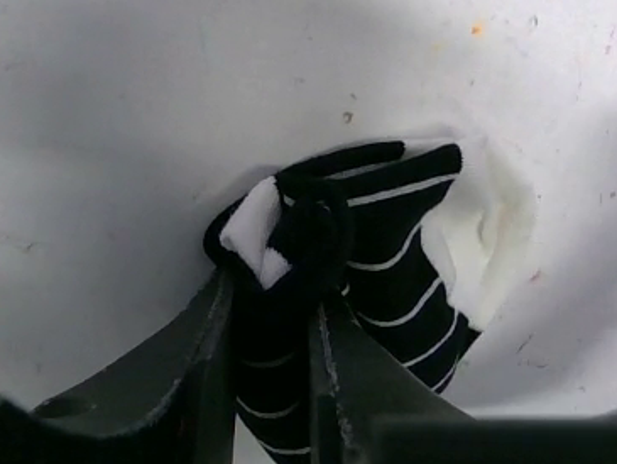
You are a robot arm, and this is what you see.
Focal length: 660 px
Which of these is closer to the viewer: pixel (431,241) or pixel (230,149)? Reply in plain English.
pixel (230,149)
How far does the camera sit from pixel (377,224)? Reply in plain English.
About 14.5 centimetres from the camera.
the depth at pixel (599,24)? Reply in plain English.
I'd estimate 19.3 centimetres.
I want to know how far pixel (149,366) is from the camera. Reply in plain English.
I'd say 9.0 centimetres.
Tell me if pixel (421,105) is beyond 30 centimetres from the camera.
no
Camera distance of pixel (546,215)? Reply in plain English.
It's roughly 21.4 centimetres from the lens.
